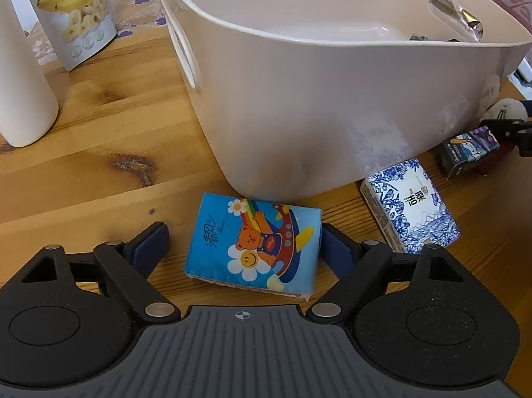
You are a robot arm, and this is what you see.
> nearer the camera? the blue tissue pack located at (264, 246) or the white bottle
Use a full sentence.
Depth-wise, of the blue tissue pack located at (264, 246) and the white bottle, the nearer is the blue tissue pack.
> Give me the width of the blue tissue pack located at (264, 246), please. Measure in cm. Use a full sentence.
The blue tissue pack located at (264, 246) measures 6.1 cm across.
